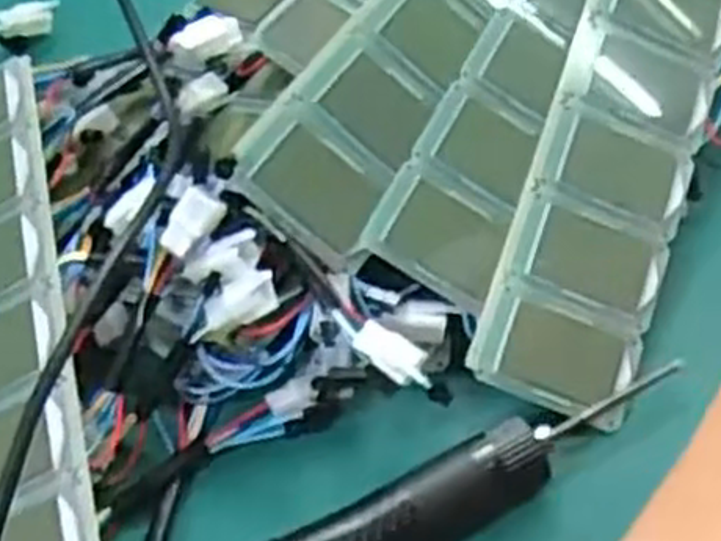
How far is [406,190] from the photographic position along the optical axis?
0.530m

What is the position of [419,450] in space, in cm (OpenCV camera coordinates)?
(2.8, 8.5, 53.6)

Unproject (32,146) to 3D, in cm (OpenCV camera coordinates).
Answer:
(-16.8, -6.5, 59.0)

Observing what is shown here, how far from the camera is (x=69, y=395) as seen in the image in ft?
1.747

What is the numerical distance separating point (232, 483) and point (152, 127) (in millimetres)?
193

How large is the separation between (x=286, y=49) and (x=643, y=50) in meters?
0.188

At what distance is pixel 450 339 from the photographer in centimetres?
54.2

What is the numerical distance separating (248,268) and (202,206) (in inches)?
1.36

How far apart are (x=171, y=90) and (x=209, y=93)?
21mm

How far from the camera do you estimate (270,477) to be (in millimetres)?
537

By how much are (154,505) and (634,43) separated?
0.329m

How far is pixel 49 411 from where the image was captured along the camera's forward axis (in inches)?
20.33

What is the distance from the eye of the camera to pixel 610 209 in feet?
1.772

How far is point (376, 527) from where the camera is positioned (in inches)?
18.94

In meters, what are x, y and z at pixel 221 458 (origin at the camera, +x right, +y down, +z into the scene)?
(-0.064, 0.087, 0.538)

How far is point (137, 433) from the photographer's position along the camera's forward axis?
0.547 metres

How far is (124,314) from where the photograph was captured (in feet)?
1.856

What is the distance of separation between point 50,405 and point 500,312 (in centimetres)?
20.6
